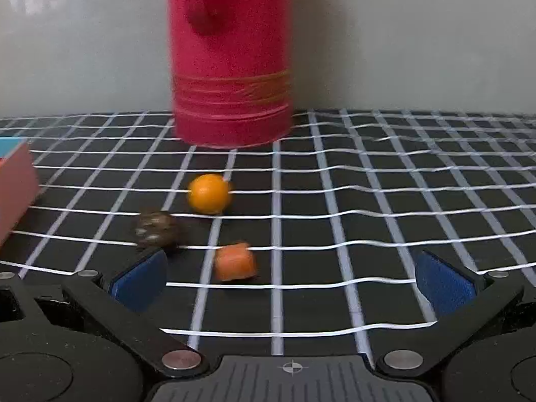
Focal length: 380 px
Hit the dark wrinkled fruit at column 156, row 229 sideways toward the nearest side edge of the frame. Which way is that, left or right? Left.
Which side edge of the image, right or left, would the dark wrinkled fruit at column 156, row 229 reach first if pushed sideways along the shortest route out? Left.
